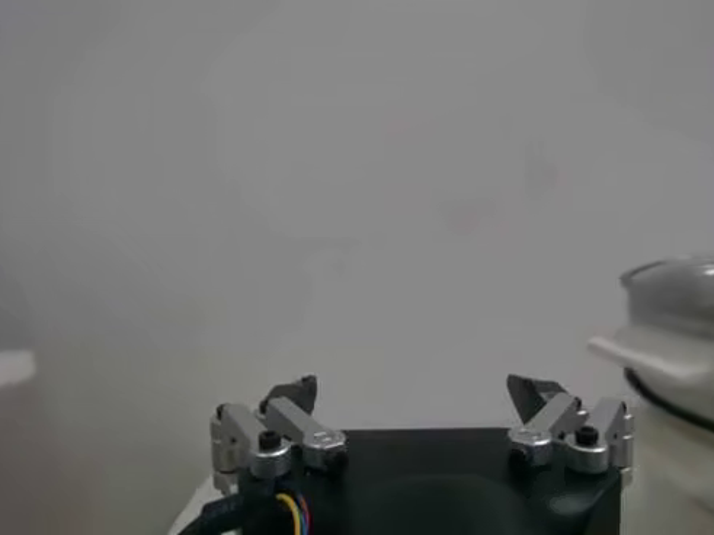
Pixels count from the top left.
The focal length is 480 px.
Can you tell how far pixel x=499, y=330 is from the camera in inches? Tell me briefly. Answer: Relative to the camera, pixel x=499, y=330 sits at a depth of 24.0 inches.
how far pixel x=662, y=149 from pixel x=137, y=492
Give it in inches. Tell me briefly. Answer: The real-world distance between pixel x=662, y=149 and pixel x=137, y=492 is approximately 31.7 inches.
What's the camera's distance to pixel x=662, y=149 in inches? Tell me briefly. Answer: Pixel x=662, y=149 sits 22.4 inches from the camera.
Estimate how far pixel x=51, y=71 lies from pixel x=73, y=497 in the physical scene. Give it in inches. Tell me briefly. Answer: The 3D distance between pixel x=73, y=497 and pixel x=51, y=71 comes to 21.1 inches.
